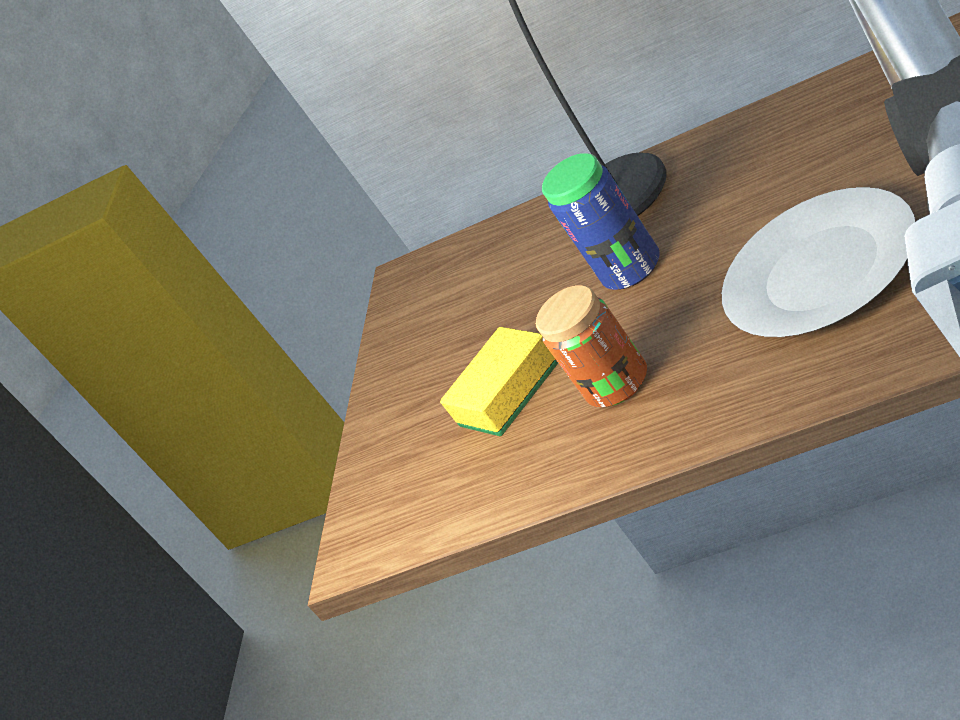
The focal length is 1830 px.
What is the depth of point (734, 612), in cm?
260.4
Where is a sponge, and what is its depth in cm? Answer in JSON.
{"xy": [499, 381], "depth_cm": 185.6}
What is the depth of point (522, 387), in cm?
186.7
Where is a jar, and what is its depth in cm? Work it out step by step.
Pixel: (600, 221)
Edge pixels: (561, 162), (640, 281)
Span in the image = √((640 − 561)² + (281 − 162)²) = 143 px
Physical span ≈ 14.9 cm
Depth = focal length × physical span / span in the image = 1830 × 14.9 / 143 = 190.7 cm
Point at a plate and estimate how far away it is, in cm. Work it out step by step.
Pixel: (817, 262)
Edge pixels: (724, 309), (913, 214)
Span in the image = √((913 − 724)² + (309 − 214)²) = 212 px
Physical span ≈ 20.0 cm
Depth = focal length × physical span / span in the image = 1830 × 20.0 / 212 = 172.6 cm
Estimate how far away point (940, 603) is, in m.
2.415
